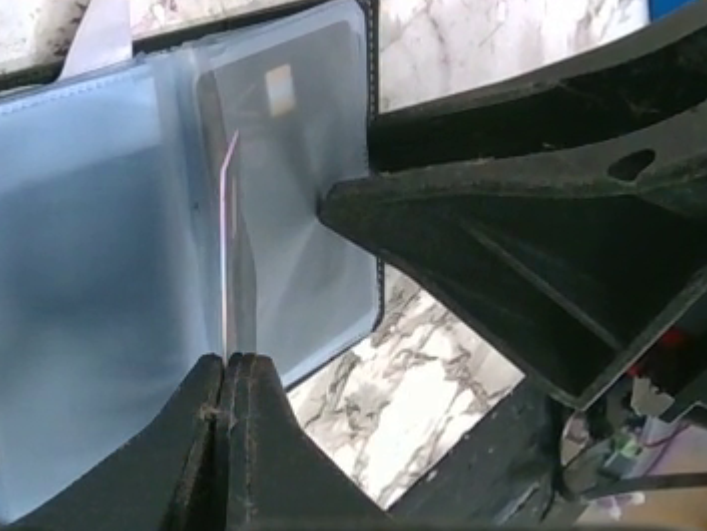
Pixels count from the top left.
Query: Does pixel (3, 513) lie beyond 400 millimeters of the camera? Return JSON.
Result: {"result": false}
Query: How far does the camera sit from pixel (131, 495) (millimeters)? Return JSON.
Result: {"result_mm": 83}
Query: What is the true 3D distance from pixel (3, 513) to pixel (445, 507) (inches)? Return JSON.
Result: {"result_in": 8.8}
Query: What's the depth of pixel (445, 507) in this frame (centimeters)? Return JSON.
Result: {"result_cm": 36.0}
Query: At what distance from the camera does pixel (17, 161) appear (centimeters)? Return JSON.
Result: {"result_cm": 15.3}
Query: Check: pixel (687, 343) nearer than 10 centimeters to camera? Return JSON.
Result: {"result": false}
